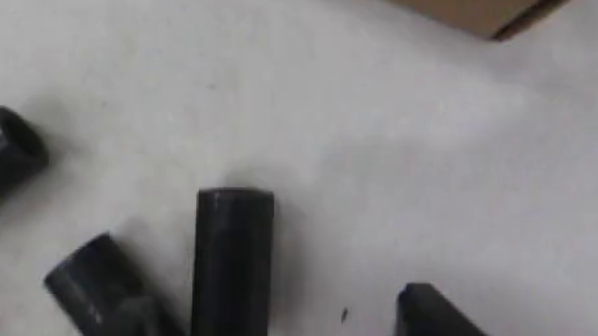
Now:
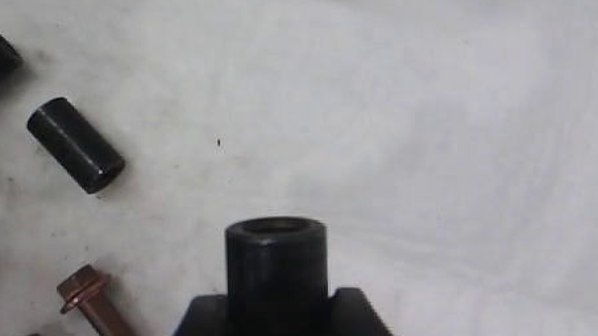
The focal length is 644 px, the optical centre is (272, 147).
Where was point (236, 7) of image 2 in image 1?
[390, 97]
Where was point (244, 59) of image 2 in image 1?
[396, 186]
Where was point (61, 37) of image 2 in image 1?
[108, 122]
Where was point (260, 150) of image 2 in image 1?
hidden
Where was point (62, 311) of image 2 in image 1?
out of view
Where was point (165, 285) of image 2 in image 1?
out of view
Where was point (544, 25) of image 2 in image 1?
out of view
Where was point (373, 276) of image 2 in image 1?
out of view
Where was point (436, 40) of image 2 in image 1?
out of view
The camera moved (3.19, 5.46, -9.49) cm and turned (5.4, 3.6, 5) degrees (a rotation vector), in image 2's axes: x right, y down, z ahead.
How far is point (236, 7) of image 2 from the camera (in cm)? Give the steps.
Same point in image 1: (390, 97)
Lens distortion: small
With the camera's turn undone = (390, 97) rotated by (-5.4, -3.6, -5) degrees = (346, 150)
Shift in y = 150 - 7 = 143 px
Pixels from centre = 150 - 147 = 3 px
Depth = (focal length * move down - pixels from centre * move ahead) / shift = (644 * 5.46 - 3 * (-9.49)) / 143 = (3516.24 - (-28.47)) / 143 = 3544.71 / 143 = 24.8 cm
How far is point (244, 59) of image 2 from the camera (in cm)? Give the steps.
Same point in image 1: (396, 186)
Lens distortion: small
With the camera's turn undone = (396, 186) rotated by (-5.4, -3.6, -5) degrees = (361, 237)
Shift in y = 237 - 59 = 178 px
Pixels from centre = 237 - 147 = 90 px
Depth = (focal length * move down - pixels from centre * move ahead) / shift = (644 * 5.46 - 90 * (-9.49)) / 178 = (3516.24 - (-854.1)) / 178 = 4370.34 / 178 = 24.6 cm
